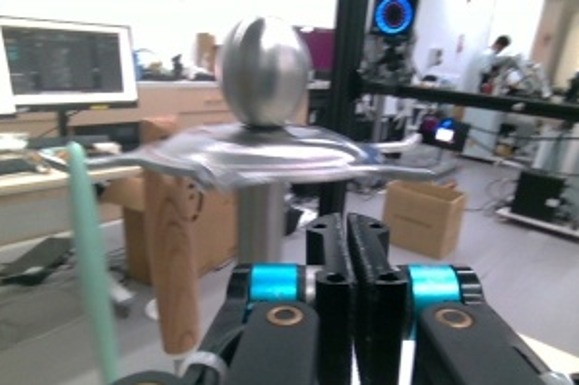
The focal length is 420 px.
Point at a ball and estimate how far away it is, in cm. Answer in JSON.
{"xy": [264, 59], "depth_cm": 13.5}
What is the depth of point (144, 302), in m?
1.863
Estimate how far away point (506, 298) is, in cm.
209.0
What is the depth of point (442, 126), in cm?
485.5
